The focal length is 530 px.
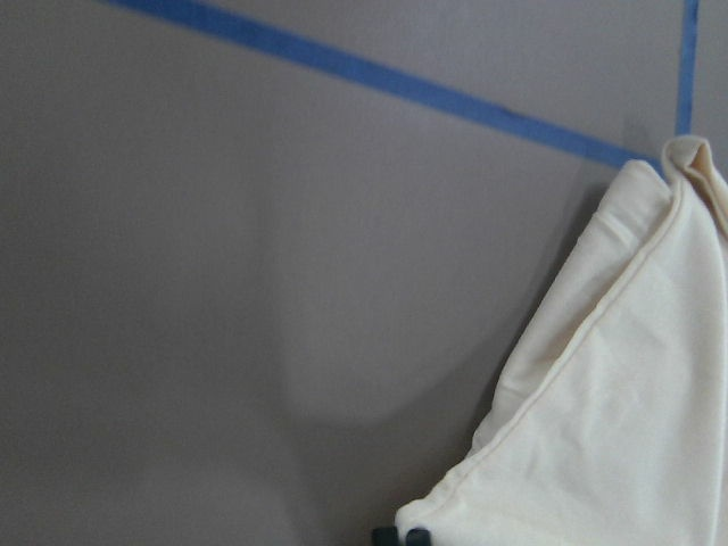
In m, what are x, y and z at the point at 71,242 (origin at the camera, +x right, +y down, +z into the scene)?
(-0.098, -0.011, 0.177)

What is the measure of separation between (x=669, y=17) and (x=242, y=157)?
0.856 feet

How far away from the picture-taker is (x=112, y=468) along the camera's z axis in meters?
0.174

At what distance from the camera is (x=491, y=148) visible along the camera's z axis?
239 millimetres

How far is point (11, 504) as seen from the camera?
164mm

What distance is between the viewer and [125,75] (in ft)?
0.616

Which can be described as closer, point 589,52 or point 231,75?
point 231,75

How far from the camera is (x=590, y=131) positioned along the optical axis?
0.858 feet

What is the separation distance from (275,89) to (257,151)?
0.087ft

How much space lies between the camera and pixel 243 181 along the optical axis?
0.198m

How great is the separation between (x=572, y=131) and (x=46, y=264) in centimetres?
23.2

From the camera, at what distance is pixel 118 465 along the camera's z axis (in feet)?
0.572

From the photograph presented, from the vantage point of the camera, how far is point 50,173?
0.177 meters

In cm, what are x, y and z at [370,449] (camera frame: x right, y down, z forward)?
(0.2, 6.7, 20.4)

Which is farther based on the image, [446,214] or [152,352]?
[446,214]

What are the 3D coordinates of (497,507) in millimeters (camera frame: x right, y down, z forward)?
(51, 89, 203)

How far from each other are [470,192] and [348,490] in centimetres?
13.2

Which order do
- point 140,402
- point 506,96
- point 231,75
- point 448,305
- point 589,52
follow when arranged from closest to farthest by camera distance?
point 140,402
point 231,75
point 448,305
point 506,96
point 589,52

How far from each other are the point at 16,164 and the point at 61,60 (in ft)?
0.130

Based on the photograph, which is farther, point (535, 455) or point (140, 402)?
point (535, 455)

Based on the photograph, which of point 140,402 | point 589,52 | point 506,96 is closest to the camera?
point 140,402

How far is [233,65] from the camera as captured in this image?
0.659 ft

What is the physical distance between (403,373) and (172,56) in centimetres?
14.9
